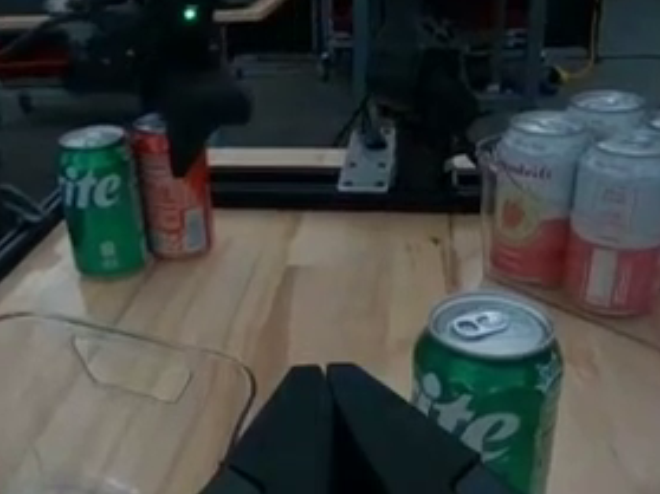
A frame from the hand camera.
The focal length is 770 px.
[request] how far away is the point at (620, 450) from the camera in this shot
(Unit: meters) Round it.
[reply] 0.45 m
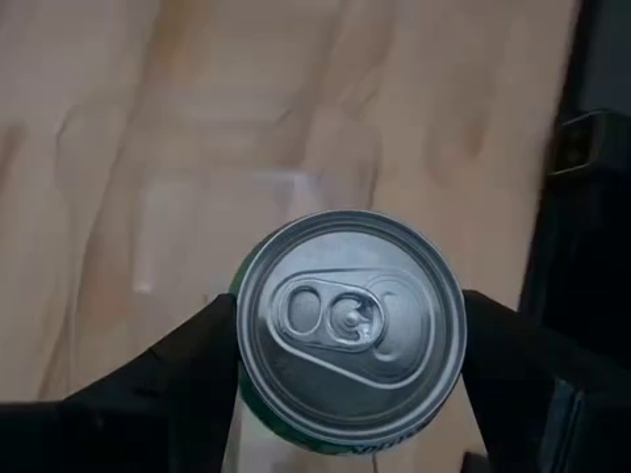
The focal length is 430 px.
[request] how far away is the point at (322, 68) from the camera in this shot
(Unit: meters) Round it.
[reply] 0.35 m
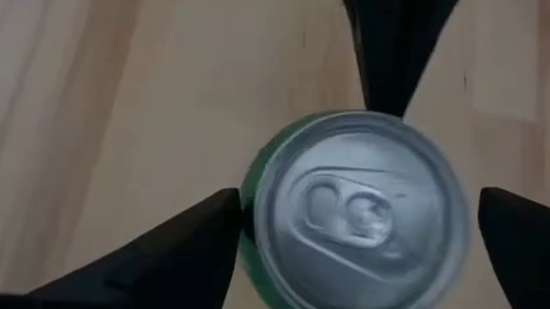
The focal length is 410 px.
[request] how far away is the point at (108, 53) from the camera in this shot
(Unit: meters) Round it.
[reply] 0.24 m
